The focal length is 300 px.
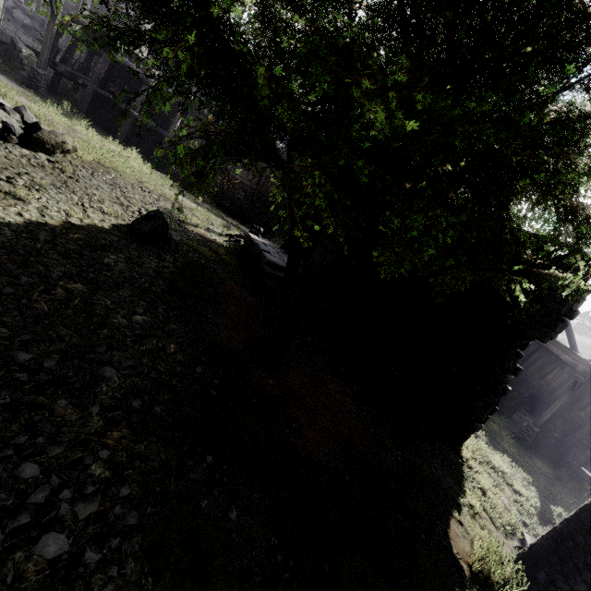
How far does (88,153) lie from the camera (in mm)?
12430

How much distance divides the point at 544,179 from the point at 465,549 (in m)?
7.38

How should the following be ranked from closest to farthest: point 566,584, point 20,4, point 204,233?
point 566,584, point 204,233, point 20,4

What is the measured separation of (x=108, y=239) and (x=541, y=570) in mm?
11986

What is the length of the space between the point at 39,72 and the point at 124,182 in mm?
10025

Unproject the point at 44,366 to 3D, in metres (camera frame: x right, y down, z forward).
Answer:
(-3.50, 0.99, 4.12)

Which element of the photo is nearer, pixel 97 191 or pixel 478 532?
pixel 478 532

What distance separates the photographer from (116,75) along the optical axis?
19.4m

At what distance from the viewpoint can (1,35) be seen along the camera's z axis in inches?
635

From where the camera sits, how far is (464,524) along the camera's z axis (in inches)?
276

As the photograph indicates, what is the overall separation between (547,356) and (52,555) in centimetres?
2412

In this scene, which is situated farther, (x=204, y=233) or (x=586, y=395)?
(x=586, y=395)

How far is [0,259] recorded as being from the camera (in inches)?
205

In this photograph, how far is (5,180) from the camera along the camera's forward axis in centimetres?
718

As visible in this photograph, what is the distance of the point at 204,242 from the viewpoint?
1261 centimetres

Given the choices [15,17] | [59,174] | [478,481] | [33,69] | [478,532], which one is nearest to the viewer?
[478,532]

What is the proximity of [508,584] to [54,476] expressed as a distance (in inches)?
316

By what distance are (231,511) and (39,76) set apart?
75.0ft

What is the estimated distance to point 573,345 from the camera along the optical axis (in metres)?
23.0

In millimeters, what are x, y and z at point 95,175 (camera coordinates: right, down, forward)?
(-7474, -4471, 11047)

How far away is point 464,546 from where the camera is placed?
633cm

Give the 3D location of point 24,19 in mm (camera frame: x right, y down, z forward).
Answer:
(-23245, -23641, 25344)

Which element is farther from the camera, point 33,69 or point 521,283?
point 33,69
